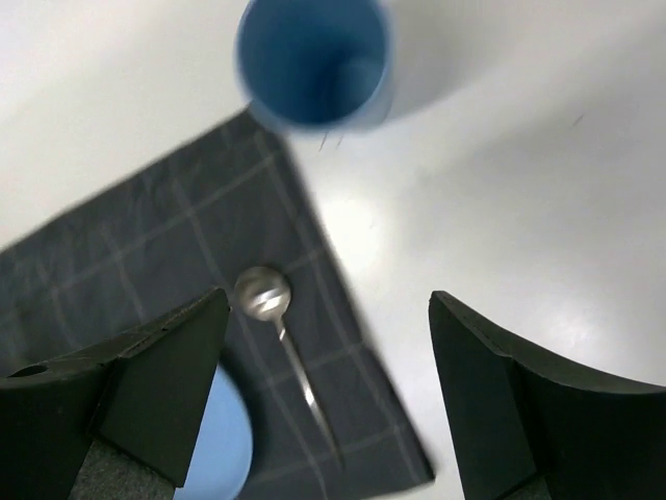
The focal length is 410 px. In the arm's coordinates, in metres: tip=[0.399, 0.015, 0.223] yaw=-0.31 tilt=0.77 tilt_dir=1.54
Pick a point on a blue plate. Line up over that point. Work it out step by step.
Blue plate: at (221, 463)
Where the gripper would land: (398, 237)
Gap right in the image ≈ -0.176 m
Gap up in the image ≈ -0.239 m
Image right, in the arm's axes = (cos(yaw), sin(yaw)) = (cos(-0.31), sin(-0.31)) = (0.952, -0.305)
Image up, in the arm's axes = (-sin(yaw), cos(yaw)) = (0.305, 0.952)
Move = gap right · image right + gap up · image up = -0.176 · (0.952, -0.305) + (-0.239) · (0.305, 0.952) = (-0.240, -0.174) m
Goal = tip + move = (0.399, 0.015) + (-0.240, -0.174) = (0.159, -0.159) m
Length of the move = √((-0.240)² + (-0.174)²) = 0.296 m
Already lined up (within 0.02 m)? 0.296 ≥ 0.02, so no
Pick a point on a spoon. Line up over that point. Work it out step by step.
Spoon: at (262, 289)
Where the gripper would land: (398, 237)
Gap right in the image ≈ -0.121 m
Gap up in the image ≈ -0.049 m
Image right, in the arm's axes = (cos(yaw), sin(yaw)) = (cos(-0.31), sin(-0.31)) = (0.952, -0.305)
Image up, in the arm's axes = (-sin(yaw), cos(yaw)) = (0.305, 0.952)
Move = gap right · image right + gap up · image up = -0.121 · (0.952, -0.305) + (-0.049) · (0.305, 0.952) = (-0.130, -0.010) m
Goal = tip + move = (0.399, 0.015) + (-0.130, -0.010) = (0.269, 0.005) m
Length of the move = √((-0.130)² + (-0.010)²) = 0.130 m
Already lined up (within 0.02 m)? 0.130 ≥ 0.02, so no
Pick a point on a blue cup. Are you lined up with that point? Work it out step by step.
Blue cup: at (315, 57)
Where the gripper would land: (398, 237)
Gap right in the image ≈ -0.058 m
Gap up in the image ≈ 0.136 m
Image right, in the arm's axes = (cos(yaw), sin(yaw)) = (cos(-0.31), sin(-0.31)) = (0.952, -0.305)
Image up, in the arm's axes = (-sin(yaw), cos(yaw)) = (0.305, 0.952)
Move = gap right · image right + gap up · image up = -0.058 · (0.952, -0.305) + 0.136 · (0.305, 0.952) = (-0.014, 0.147) m
Goal = tip + move = (0.399, 0.015) + (-0.014, 0.147) = (0.385, 0.162) m
Length of the move = √((-0.014)² + 0.147²) = 0.148 m
Lined up (within 0.02 m)? 0.148 ≥ 0.02, so no
